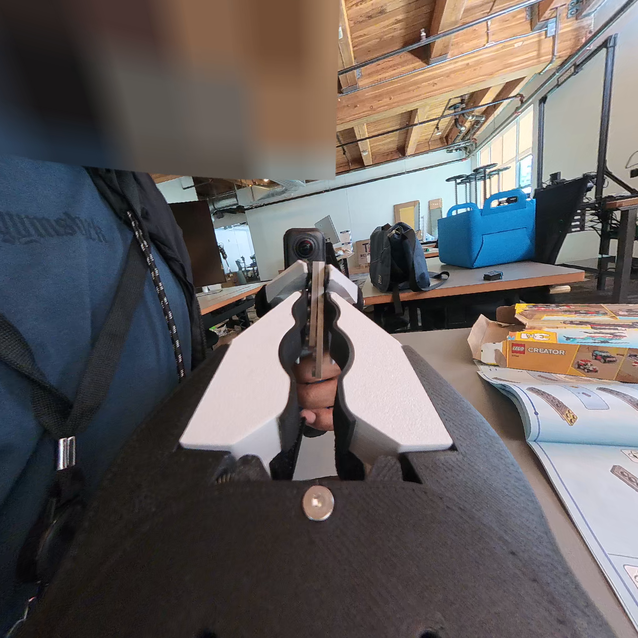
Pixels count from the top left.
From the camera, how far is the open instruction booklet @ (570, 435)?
~24.5 centimetres
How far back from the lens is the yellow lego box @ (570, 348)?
~34.3 centimetres
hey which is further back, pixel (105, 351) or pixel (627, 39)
pixel (627, 39)
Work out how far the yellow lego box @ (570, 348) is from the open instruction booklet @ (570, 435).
~15.1 centimetres
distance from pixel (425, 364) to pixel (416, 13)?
~484.3 centimetres
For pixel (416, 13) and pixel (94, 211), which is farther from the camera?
pixel (416, 13)
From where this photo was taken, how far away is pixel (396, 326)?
~129.6 centimetres
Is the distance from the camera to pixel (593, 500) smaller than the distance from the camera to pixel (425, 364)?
nope
